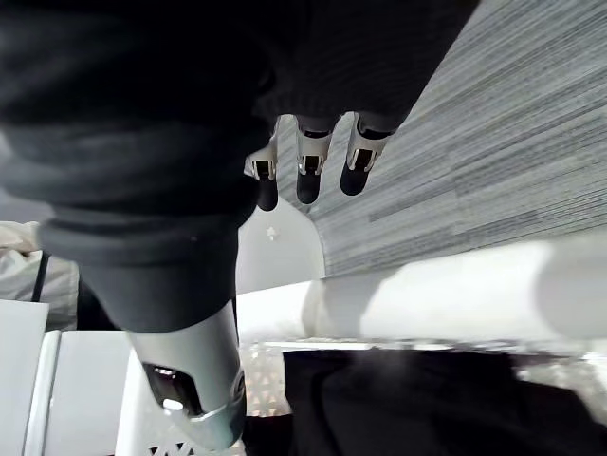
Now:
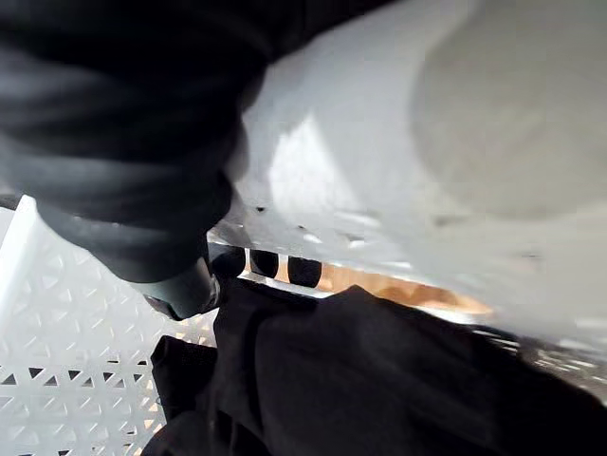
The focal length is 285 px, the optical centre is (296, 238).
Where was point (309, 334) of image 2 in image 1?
[359, 394]
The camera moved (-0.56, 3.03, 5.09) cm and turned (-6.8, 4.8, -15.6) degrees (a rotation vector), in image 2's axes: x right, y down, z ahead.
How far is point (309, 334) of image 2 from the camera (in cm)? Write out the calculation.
Match in image 1: (359, 394)
Lens distortion: small
Without the rotation = (359, 394) rotated by (6.8, -4.8, 15.6) degrees = (295, 359)
Disparity in y = 359 - 334 = 25 px
Pixels from centre = 359 - 238 = 121 px
Depth = (focal length * move down - pixels from centre * move ahead) / disparity = (285 * 3.03 - 121 * 5.09) / 25 = (863.55 - 615.89) / 25 = 247.66 / 25 = 9.9 cm
